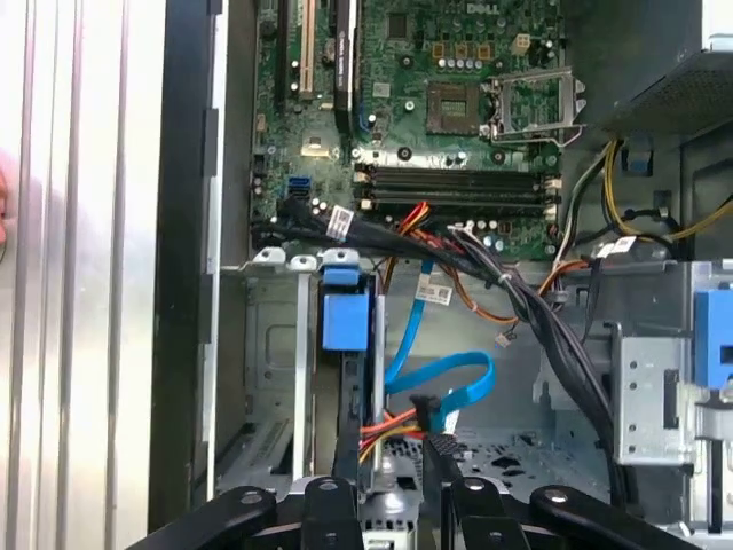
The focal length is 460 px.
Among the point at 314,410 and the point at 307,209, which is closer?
the point at 314,410

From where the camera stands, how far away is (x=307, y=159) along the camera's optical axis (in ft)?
1.185

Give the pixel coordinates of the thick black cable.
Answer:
(505, 281)

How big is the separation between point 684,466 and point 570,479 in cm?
7.7

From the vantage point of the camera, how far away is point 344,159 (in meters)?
0.362

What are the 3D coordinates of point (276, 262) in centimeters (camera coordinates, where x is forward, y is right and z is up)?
(21.9, -4.2, 0.8)

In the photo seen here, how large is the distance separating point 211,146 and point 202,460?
0.143 meters

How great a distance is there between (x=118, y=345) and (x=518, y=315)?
31.6cm

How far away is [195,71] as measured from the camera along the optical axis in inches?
7.97

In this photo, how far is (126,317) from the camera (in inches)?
14.77

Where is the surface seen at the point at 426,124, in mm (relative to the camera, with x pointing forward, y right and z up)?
(364, 50, 125)

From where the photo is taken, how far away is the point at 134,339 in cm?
37.5

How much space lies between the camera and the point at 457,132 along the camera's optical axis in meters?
0.362

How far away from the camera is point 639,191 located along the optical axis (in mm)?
375

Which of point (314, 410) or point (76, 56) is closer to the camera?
point (314, 410)

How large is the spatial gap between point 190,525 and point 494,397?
12.54 inches

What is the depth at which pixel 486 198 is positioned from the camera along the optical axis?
353 mm

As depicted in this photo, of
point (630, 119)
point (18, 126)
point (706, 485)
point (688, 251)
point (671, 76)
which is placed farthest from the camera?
point (18, 126)
